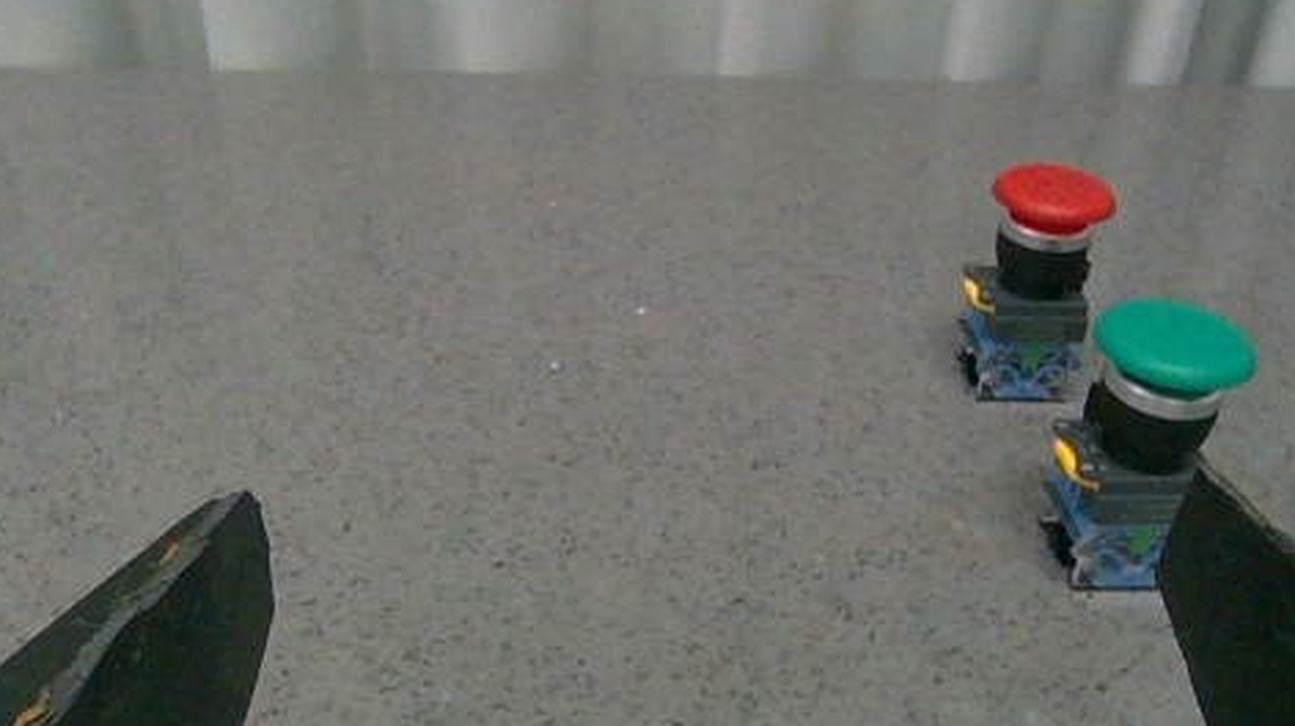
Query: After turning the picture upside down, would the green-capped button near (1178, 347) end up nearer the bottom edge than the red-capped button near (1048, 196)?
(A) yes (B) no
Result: B
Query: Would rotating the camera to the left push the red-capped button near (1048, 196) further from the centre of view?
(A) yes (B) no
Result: A
